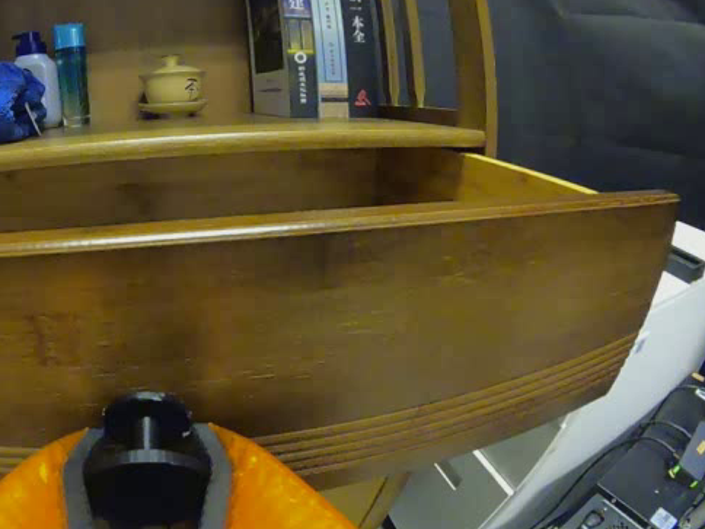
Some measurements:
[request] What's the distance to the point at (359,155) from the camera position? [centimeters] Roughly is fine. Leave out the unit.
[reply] 48
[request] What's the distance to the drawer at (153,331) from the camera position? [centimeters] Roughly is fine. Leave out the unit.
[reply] 12
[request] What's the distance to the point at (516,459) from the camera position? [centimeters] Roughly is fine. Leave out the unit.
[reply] 57
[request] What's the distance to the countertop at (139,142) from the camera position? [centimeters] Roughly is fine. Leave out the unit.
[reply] 27
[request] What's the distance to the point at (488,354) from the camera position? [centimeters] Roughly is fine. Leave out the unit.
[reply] 19
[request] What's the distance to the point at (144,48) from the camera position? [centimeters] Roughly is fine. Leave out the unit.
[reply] 56
